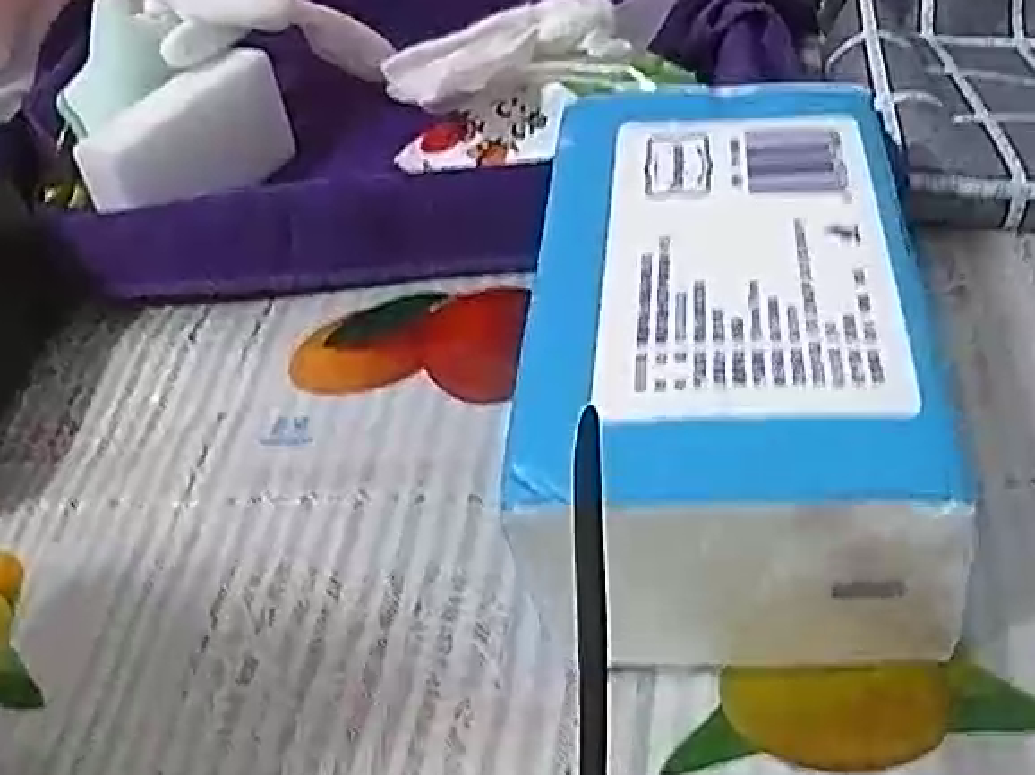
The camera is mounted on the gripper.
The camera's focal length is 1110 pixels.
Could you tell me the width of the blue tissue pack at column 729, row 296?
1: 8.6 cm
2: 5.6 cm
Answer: 1
